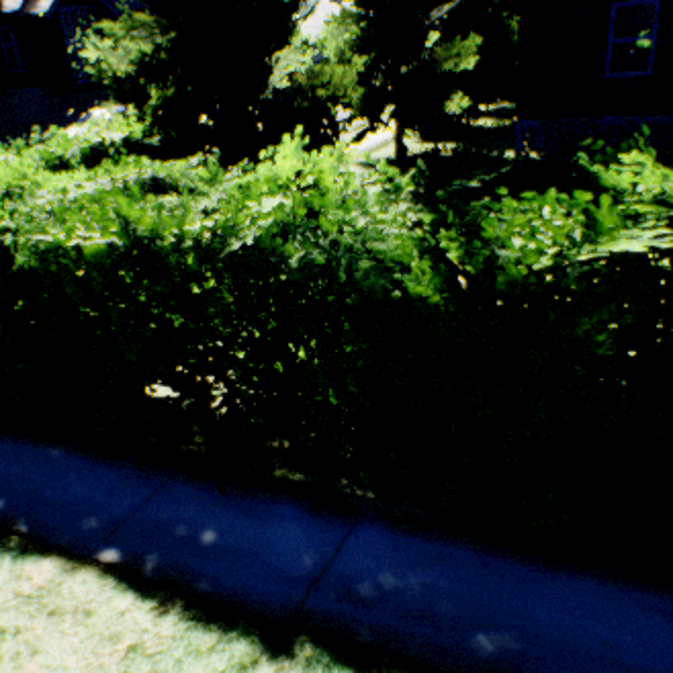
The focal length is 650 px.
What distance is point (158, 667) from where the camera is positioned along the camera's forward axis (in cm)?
386

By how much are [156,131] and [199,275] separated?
6219 mm

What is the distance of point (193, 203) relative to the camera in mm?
5123

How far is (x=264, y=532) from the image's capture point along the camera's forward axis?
4938 mm

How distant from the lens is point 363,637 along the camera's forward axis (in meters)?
3.97

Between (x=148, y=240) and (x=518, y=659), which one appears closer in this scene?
(x=518, y=659)

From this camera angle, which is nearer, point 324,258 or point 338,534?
point 324,258

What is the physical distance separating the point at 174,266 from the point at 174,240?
229 mm

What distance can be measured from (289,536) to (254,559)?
327 mm

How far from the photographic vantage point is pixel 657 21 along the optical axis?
50.9 feet

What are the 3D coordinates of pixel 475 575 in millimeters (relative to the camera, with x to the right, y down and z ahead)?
(940, 1640, 4367)

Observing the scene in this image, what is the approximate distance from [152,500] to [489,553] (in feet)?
9.15

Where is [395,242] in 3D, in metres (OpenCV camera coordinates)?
(0.36, -0.57, 4.13)

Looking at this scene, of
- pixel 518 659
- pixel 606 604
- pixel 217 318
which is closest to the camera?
pixel 518 659

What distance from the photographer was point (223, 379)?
5.24 meters

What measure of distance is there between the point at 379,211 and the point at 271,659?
2964mm

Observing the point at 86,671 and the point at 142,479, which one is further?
the point at 142,479

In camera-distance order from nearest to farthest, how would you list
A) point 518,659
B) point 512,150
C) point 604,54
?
point 518,659
point 604,54
point 512,150

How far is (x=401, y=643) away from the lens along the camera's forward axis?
12.8ft

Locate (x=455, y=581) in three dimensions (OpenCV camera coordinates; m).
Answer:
(0.80, 1.67, 4.33)

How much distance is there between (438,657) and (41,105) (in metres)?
37.7

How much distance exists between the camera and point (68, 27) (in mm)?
38269

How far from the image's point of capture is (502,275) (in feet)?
12.7
